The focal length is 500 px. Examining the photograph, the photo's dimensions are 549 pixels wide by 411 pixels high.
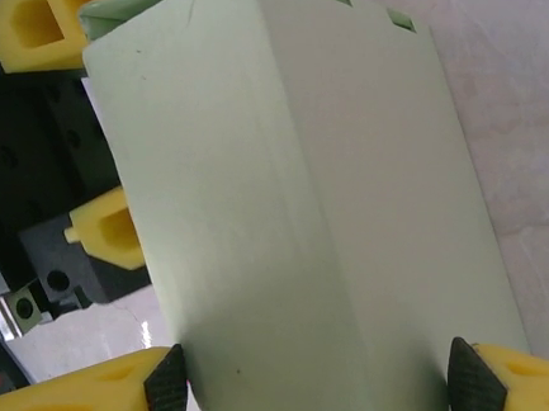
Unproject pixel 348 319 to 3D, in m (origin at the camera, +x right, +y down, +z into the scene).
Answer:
(0.012, 0.018, 0.078)

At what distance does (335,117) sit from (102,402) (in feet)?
0.190

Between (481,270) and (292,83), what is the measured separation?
0.084 meters

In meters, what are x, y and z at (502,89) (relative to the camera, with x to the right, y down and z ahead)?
(0.069, -0.035, 0.145)

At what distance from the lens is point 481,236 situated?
0.142 meters

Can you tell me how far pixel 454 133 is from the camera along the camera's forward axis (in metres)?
0.147

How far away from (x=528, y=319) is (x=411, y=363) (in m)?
0.089

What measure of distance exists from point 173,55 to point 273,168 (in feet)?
0.089

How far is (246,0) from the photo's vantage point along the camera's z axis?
0.079 metres

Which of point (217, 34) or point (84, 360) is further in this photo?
point (84, 360)

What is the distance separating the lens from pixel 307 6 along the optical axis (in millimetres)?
90

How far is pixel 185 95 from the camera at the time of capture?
0.087 m

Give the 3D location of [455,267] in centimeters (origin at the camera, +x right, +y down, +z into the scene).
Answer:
(4.4, 1.5, 11.8)

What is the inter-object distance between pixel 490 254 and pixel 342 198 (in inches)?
3.22

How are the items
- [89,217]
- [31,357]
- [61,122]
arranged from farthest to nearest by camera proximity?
[31,357]
[61,122]
[89,217]

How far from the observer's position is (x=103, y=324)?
0.343 meters

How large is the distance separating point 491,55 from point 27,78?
13.2cm

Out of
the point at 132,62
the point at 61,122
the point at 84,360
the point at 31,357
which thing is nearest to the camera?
the point at 132,62

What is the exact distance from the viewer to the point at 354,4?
10.9 cm

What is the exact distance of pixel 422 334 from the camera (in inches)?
3.67

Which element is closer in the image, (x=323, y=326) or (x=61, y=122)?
(x=323, y=326)

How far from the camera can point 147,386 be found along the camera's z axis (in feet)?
0.257
